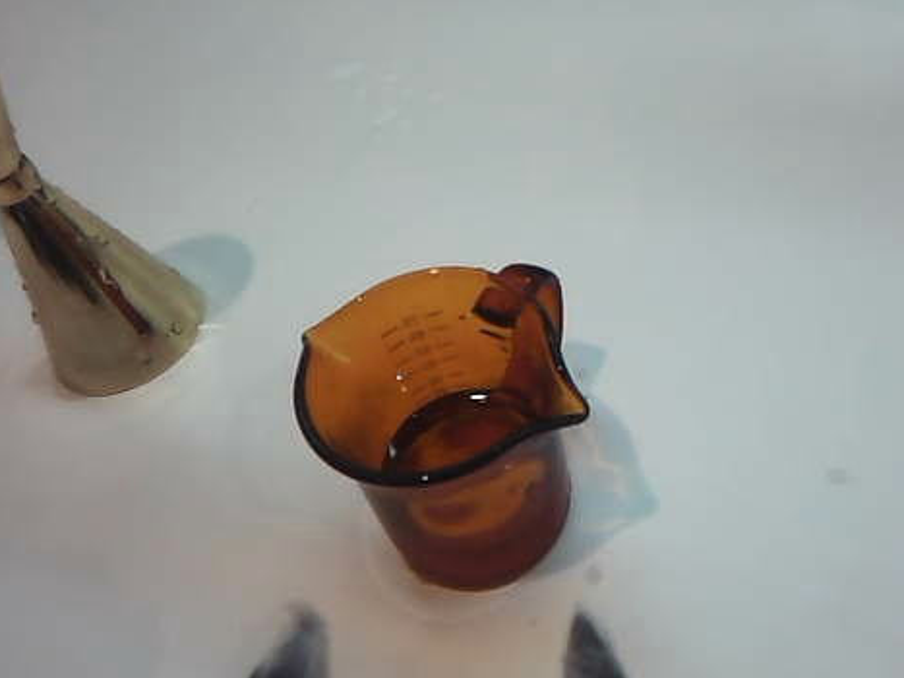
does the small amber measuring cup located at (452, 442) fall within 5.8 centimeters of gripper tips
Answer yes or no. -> no
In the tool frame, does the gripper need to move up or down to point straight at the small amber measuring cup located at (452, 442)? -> down
